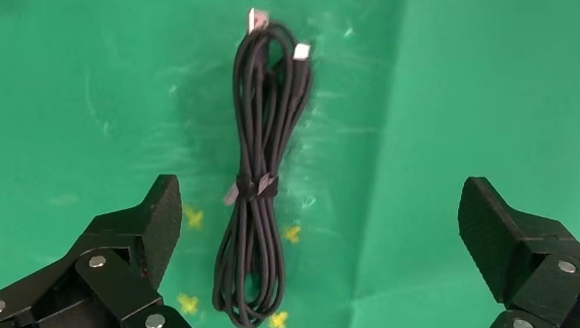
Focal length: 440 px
Q1. does point (112, 304) sit closer to the lens than point (352, 252) does
Answer yes or no.
A1. Yes

Q2. How far do you reckon point (0, 257) is from point (157, 90)?
A2. 0.153 m

Q3. Depth estimate for point (389, 284), please.
A3. 0.284 m

Q4. How far does the camera sit from point (0, 257)?
A4. 0.289 m

Q5. Could you estimate how far point (125, 191) is from the camera?
A5. 0.280 m

Q6. What's the distance to point (315, 75) from the camera position?
A6. 0.263 m

Q7. So how far away from us is point (157, 90) in this picture?
A7. 0.268 m

